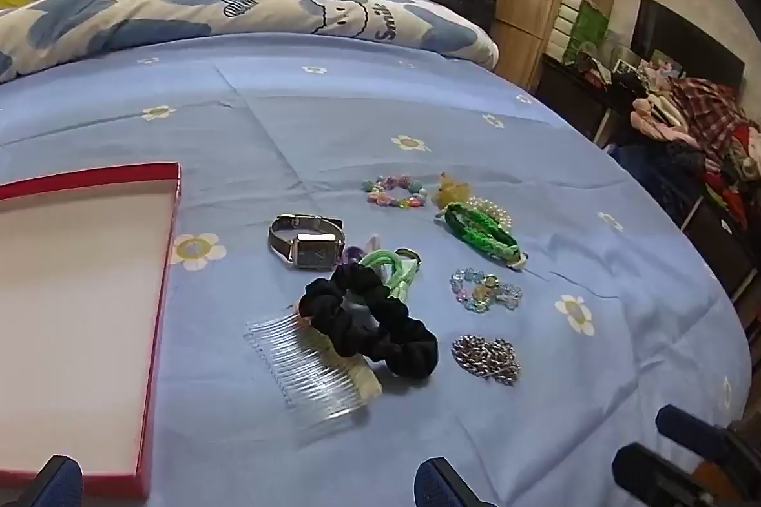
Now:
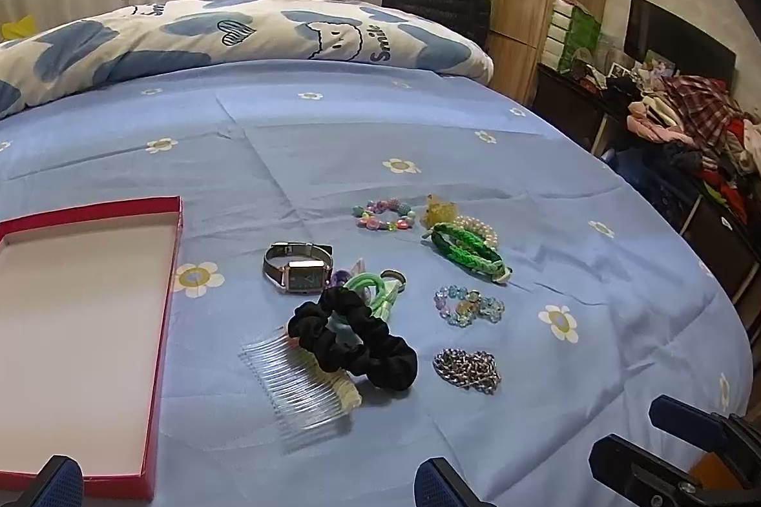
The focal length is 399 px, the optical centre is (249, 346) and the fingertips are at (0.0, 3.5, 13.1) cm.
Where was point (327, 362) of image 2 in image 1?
[344, 346]
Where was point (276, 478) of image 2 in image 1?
[287, 476]
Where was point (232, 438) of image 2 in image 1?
[237, 430]
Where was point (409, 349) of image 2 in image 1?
[430, 335]
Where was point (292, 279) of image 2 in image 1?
[301, 254]
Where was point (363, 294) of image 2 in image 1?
[380, 272]
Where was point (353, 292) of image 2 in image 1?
[369, 270]
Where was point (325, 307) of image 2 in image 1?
[340, 285]
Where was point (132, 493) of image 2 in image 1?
[126, 491]
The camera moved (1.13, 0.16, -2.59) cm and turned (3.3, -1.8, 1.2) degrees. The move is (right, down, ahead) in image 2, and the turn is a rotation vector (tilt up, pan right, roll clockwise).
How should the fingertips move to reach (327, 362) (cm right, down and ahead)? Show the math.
In image 1: (344, 346)
Lens distortion: small
Without the rotation = (344, 346) rotated by (-3.3, 1.8, -1.2) degrees = (358, 367)
Parallax in x = 358 - 327 = 31 px
Pixels from centre = 358 - 249 = 109 px
Depth = (focal length * move right - pixels from centre * move ahead) / parallax = (399 * 1.13 - 109 * (-2.59)) / 31 = (450.87 - (-282.31)) / 31 = 733.18 / 31 = 23.7 cm
Right of the camera = (x - centre x) * depth / focal length = (327 - 249) * 23.7 / 399 = 4.6 cm
Down from the camera = (y - centre y) * depth / focal length = (362 - 346) * 23.7 / 399 = 1.0 cm
Offset = (right, down, depth) - fingertips = (4.6, 1.0, 23.7) - (0.0, 3.5, 13.1) = (4.6, -2.5, 10.6) cm
Is that point where the fingertips would close? no
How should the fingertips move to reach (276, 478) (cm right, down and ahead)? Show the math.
In image 1: (287, 476)
Lens distortion: small
Without the rotation = (287, 476) rotated by (-3.3, 1.8, -1.2) degrees = (304, 501)
Parallax in x = 304 - 276 = 28 px
Pixels from centre = 304 - 249 = 55 px
Depth = (focal length * move right - pixels from centre * move ahead) / parallax = (399 * 1.13 - 55 * (-2.59)) / 28 = (450.87 - (-142.45)) / 28 = 593.32 / 28 = 21.2 cm
Right of the camera ~ 1.5 cm
Down from the camera ~ 7.3 cm
Offset = (right, down, depth) - fingertips = (1.5, 7.3, 21.2) - (0.0, 3.5, 13.1) = (1.5, 3.8, 8.1) cm
Is that point where the fingertips would close? no
